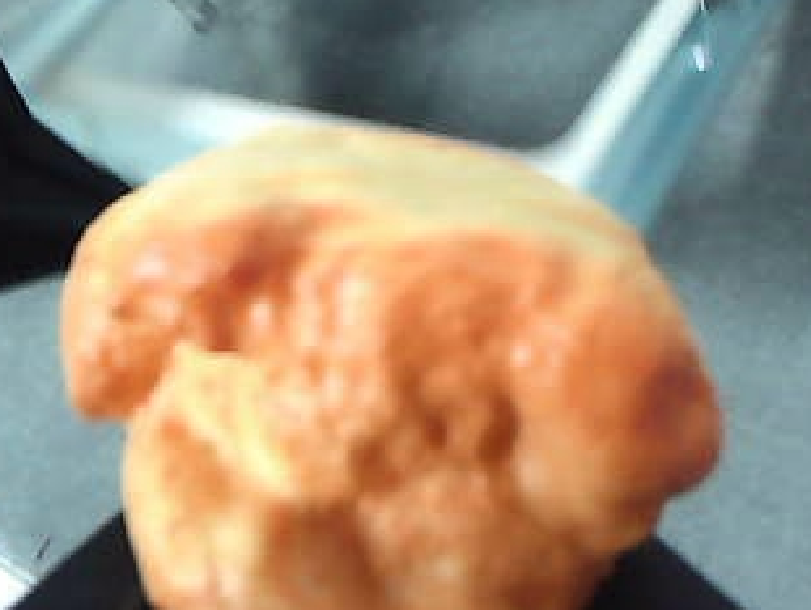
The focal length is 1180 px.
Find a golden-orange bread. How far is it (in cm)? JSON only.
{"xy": [404, 375], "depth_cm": 7.9}
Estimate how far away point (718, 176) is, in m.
0.37
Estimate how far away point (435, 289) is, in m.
0.08
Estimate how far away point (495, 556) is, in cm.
7.9
